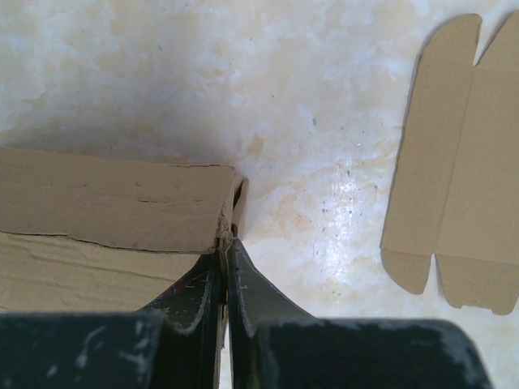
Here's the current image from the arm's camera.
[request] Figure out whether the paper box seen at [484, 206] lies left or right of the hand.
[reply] The lateral correction needed for the paper box seen at [484, 206] is to the right.
